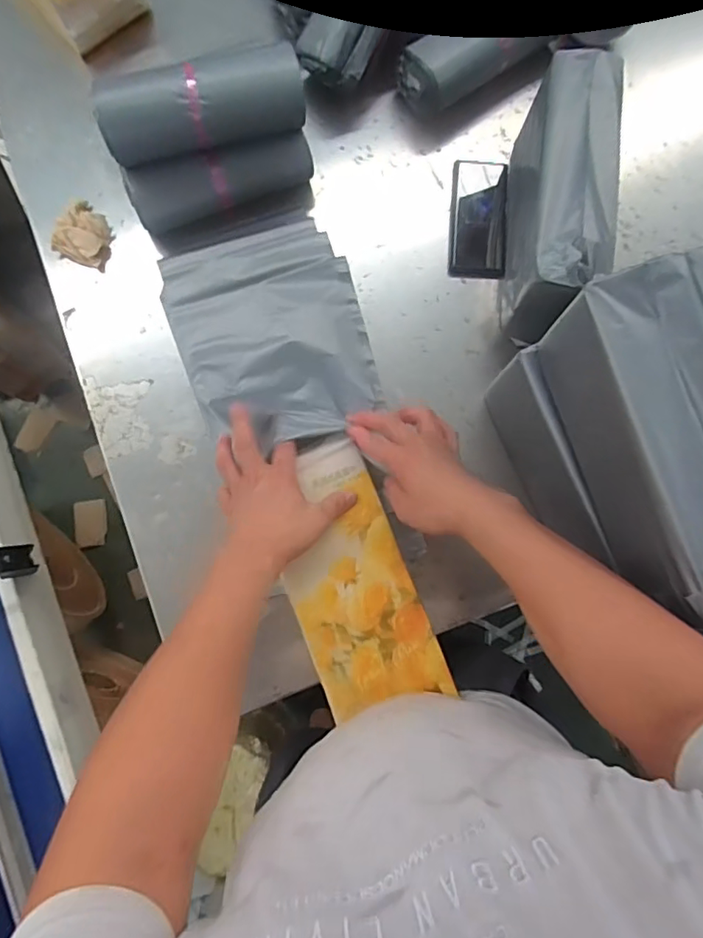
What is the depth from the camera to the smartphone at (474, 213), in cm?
74.2
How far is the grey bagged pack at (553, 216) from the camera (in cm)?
66.3
